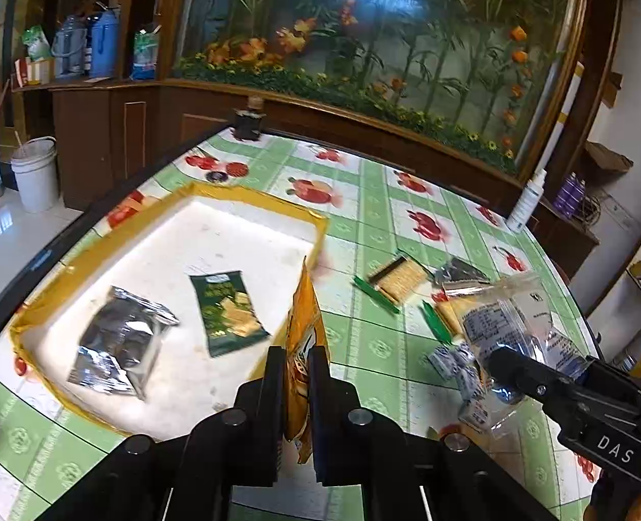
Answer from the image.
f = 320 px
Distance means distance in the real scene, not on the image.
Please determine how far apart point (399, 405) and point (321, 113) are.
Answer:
about 123.8 centimeters
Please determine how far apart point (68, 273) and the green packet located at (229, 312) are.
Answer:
about 15.1 centimeters
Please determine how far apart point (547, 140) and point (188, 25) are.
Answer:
about 178.4 centimeters
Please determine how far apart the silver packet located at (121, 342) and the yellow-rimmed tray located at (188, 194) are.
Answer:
about 23.7 centimeters
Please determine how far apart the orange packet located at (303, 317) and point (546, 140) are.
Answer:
about 167.3 centimeters
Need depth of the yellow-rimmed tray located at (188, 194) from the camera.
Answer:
about 37.4 centimeters
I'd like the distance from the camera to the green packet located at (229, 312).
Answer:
about 26.2 centimeters
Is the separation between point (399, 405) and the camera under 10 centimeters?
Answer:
no
